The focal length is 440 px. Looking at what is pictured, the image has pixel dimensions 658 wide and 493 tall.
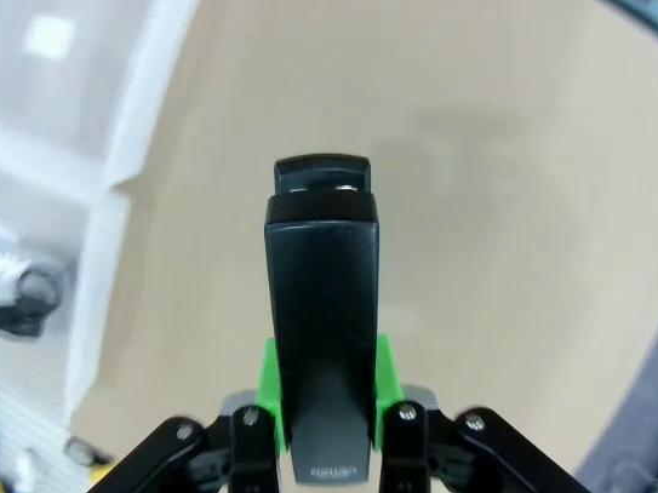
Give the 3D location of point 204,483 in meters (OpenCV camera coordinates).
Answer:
(-0.032, 0.061, 0.098)

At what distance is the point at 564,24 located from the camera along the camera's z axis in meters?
0.29

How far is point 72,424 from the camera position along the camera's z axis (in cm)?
40.0

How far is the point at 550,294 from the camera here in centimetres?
34.9

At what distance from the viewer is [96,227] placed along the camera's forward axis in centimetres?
27.8

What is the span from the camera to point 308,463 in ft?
0.42

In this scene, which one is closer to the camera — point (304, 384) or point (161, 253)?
point (304, 384)

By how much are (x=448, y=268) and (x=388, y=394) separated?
0.806ft

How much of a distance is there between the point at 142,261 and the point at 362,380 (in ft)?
0.96

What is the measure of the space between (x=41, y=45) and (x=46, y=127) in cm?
7.8

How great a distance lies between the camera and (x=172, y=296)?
0.36 metres

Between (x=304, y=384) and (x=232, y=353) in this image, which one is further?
(x=232, y=353)

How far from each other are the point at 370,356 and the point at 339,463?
0.04m

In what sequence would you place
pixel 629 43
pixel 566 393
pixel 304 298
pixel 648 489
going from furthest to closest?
pixel 648 489 → pixel 566 393 → pixel 629 43 → pixel 304 298

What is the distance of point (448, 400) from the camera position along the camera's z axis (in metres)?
0.37

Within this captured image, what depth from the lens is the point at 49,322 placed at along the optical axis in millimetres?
369

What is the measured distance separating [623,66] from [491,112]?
141 mm

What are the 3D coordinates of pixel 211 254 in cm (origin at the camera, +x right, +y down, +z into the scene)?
(-9.5, 0.7, 34.9)

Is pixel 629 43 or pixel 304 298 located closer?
pixel 304 298

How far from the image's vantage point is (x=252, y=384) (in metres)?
0.38

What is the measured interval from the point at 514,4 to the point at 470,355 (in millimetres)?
297

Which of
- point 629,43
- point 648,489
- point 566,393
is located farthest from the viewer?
point 648,489

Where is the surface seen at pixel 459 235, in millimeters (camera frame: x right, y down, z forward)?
(104, -8, 339)
